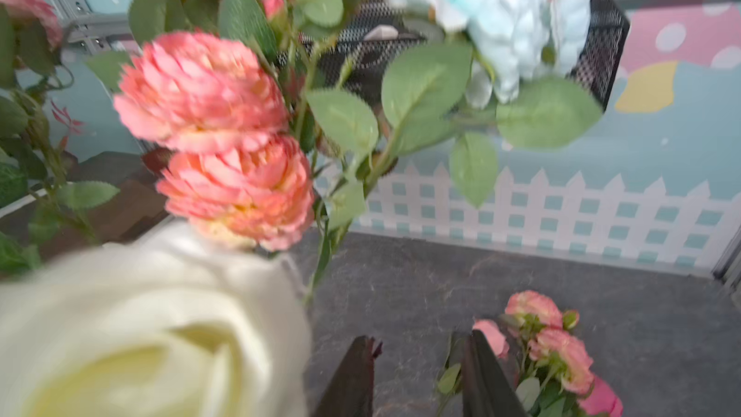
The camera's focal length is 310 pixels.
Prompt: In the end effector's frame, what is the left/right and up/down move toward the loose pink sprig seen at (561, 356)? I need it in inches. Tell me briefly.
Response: You'd move 7 in to the right and 11 in down.

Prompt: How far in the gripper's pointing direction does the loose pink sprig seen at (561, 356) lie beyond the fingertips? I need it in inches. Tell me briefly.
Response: The loose pink sprig seen at (561, 356): 8 in.

